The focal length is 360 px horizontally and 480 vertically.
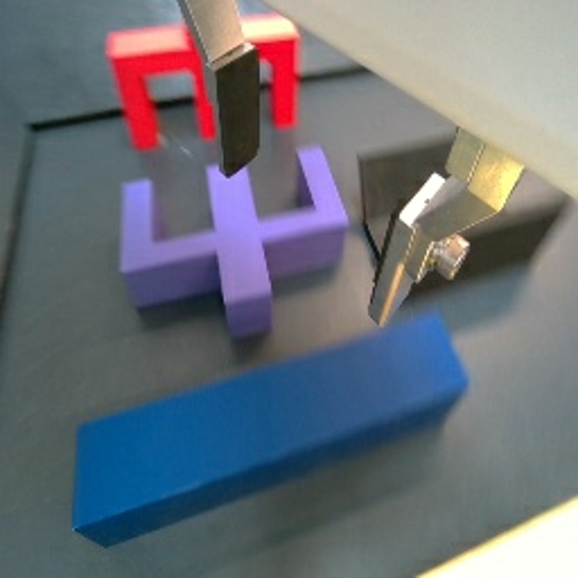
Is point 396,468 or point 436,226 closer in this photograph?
point 436,226

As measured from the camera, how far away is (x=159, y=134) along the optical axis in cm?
34.4

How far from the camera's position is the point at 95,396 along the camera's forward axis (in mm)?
220

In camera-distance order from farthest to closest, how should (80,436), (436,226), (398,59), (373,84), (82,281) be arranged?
(373,84), (82,281), (80,436), (436,226), (398,59)

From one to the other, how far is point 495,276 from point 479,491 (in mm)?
128

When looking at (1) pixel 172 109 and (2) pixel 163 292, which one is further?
(1) pixel 172 109

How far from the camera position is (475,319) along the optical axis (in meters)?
0.250

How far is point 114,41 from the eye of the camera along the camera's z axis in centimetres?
29.0

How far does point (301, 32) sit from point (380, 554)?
36.8cm

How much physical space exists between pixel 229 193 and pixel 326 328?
4.05 inches

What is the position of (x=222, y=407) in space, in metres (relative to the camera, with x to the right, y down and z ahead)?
(-0.030, 0.044, 0.179)

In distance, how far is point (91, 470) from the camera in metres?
0.164

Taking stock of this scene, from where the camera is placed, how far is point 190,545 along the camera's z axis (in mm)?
183

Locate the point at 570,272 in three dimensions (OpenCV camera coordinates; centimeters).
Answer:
(22.3, -1.1, 27.1)

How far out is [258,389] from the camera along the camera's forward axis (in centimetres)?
18.4

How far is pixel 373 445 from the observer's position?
206mm

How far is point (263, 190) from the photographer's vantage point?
309 millimetres

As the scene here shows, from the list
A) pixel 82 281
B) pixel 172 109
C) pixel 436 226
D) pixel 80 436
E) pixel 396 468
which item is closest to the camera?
pixel 436 226

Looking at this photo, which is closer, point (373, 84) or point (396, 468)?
point (396, 468)

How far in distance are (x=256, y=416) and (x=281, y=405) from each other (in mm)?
13

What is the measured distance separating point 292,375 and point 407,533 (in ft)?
0.289

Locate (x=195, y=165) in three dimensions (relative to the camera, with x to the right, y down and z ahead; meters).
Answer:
(-0.079, -0.086, 0.323)

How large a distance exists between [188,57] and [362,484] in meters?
0.275
